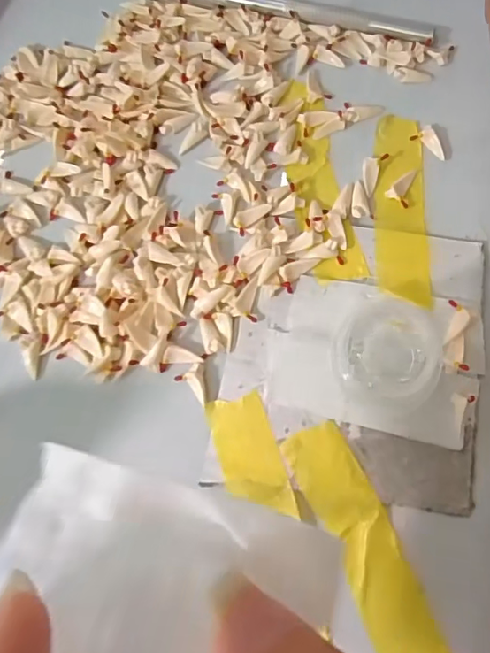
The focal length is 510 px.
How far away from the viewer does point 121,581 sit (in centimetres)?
13.0

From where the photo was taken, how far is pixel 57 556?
13.3 centimetres

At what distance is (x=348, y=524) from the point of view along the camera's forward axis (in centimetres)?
18.7

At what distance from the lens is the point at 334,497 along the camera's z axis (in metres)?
0.187

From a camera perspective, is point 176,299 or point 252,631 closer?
point 252,631

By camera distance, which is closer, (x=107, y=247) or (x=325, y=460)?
(x=325, y=460)

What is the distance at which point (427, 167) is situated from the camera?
0.192m

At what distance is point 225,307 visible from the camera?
0.203 m

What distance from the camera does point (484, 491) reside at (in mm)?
179

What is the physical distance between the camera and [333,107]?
0.204 meters

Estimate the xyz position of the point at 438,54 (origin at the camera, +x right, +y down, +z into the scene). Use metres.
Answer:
(0.082, -0.115, 0.190)

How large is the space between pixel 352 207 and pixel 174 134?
0.280 ft

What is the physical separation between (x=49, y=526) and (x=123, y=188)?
0.420 feet

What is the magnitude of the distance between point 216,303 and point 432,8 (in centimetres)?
16.1

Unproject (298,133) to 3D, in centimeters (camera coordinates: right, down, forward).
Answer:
(2.2, -8.1, 20.4)

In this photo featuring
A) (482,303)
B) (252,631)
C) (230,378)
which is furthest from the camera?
(230,378)

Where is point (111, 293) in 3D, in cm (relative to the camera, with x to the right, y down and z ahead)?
(-4.9, -1.5, 21.2)

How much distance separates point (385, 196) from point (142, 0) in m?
0.150

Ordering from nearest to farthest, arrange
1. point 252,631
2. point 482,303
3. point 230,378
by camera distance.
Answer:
point 252,631 → point 482,303 → point 230,378

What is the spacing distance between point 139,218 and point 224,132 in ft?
0.161

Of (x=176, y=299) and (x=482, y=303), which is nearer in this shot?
(x=482, y=303)

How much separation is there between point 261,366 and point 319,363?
0.022m

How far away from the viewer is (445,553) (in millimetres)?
181
